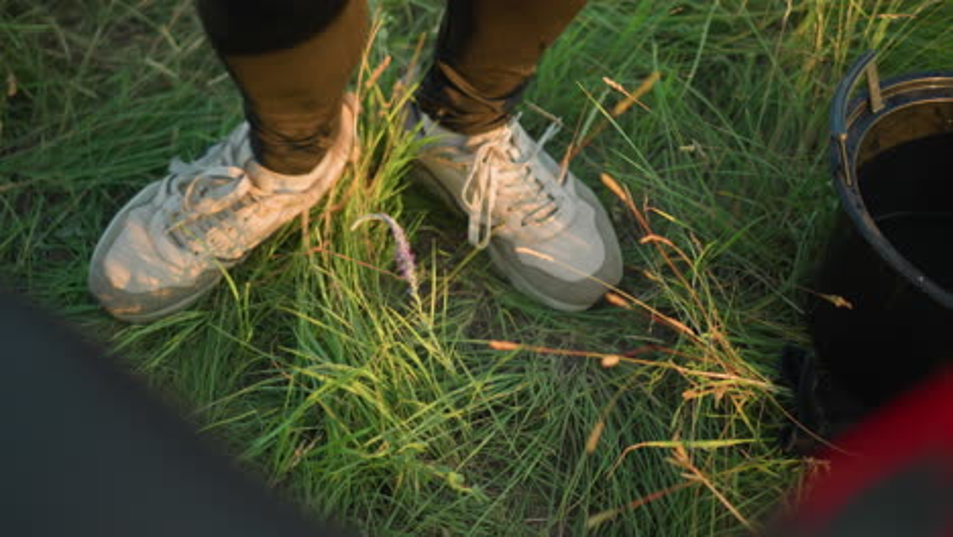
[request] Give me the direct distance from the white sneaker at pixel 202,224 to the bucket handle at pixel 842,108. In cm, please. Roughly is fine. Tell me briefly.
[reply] Around 52 centimeters, point to point.
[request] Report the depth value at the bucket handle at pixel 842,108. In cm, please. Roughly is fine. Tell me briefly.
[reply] I'd estimate 99 centimeters.
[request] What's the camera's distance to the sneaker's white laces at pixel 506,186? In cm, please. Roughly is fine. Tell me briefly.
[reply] Its depth is about 112 centimeters.
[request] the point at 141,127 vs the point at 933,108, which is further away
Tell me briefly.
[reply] My answer is the point at 141,127.
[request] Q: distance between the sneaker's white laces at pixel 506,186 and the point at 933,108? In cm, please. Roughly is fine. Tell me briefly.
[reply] The distance is about 35 centimeters.
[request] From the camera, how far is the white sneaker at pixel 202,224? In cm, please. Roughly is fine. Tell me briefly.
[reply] That's 111 centimeters.
